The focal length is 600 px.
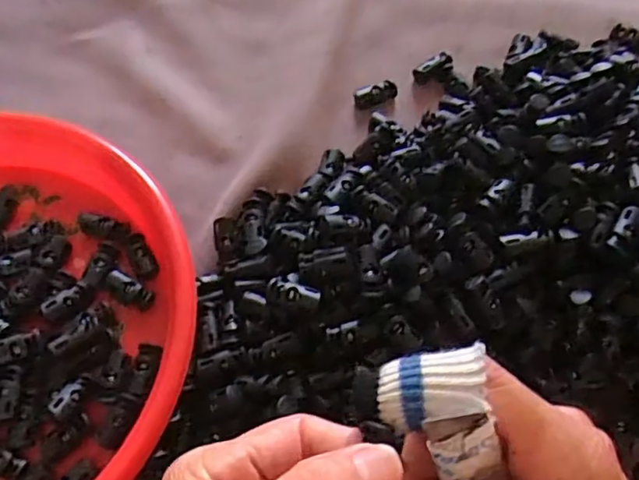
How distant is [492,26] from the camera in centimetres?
42.1

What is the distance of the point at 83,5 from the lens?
1.393 feet

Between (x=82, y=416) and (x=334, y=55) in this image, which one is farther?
(x=334, y=55)

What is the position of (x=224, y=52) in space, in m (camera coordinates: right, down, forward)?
(-0.066, -0.130, 0.413)

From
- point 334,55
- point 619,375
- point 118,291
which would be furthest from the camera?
point 334,55

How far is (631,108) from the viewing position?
343 millimetres

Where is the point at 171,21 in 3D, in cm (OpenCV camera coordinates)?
(-10.5, -15.5, 42.3)

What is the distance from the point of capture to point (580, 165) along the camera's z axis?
0.32 meters

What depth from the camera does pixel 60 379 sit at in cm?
30.8

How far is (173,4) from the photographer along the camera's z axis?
0.43 meters

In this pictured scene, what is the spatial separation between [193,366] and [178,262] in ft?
0.18

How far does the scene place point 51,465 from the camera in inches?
11.60

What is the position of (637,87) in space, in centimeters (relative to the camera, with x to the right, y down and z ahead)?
(19.0, -9.1, 35.7)

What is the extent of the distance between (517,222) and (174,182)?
20.3 centimetres

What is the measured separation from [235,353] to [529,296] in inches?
5.96

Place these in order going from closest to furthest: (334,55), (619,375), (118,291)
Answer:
(619,375) → (118,291) → (334,55)

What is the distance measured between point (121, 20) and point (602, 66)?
0.32m

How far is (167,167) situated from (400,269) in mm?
165

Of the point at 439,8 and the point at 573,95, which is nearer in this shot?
the point at 573,95

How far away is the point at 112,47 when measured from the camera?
0.41 meters

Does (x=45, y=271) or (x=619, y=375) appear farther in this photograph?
(x=45, y=271)

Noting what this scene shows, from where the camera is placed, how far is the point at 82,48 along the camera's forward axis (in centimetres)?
41.3

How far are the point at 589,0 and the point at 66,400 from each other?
0.43 meters
